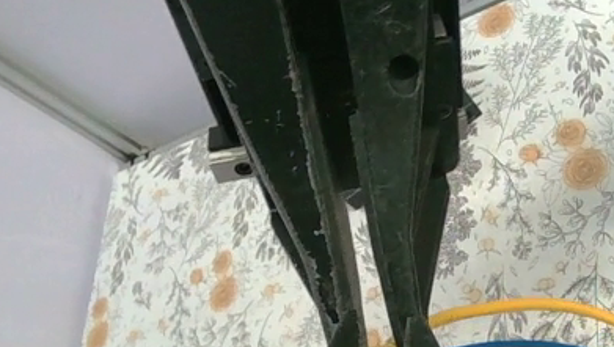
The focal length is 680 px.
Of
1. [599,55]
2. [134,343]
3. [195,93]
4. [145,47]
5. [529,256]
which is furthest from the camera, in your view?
[195,93]

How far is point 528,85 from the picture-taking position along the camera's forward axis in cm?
63.0

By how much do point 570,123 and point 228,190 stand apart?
41.4cm

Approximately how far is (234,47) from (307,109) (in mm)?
20

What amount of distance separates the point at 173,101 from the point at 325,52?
83.4cm

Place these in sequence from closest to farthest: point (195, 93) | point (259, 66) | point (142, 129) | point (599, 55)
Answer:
1. point (259, 66)
2. point (599, 55)
3. point (195, 93)
4. point (142, 129)

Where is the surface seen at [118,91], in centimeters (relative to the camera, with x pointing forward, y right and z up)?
(95.6, -24.5, 10.6)

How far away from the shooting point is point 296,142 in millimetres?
156

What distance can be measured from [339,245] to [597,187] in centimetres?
44.5

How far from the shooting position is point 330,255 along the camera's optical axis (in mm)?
155

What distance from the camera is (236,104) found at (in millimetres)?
155

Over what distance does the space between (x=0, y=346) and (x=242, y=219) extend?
0.304m

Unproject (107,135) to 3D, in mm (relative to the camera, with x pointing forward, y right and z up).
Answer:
(1014, -277, 50)

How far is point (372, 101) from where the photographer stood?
5.93 inches

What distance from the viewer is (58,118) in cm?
97.4

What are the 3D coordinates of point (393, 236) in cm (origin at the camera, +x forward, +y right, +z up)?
(15.4, 2.0, -1.5)

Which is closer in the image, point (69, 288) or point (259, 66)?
point (259, 66)

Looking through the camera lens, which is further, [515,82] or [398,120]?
[515,82]

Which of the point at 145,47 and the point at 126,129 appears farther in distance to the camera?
the point at 126,129

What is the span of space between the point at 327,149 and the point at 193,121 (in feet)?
2.826

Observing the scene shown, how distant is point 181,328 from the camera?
2.502 feet

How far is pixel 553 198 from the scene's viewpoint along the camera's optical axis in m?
0.555

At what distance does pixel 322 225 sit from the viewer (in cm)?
15.5
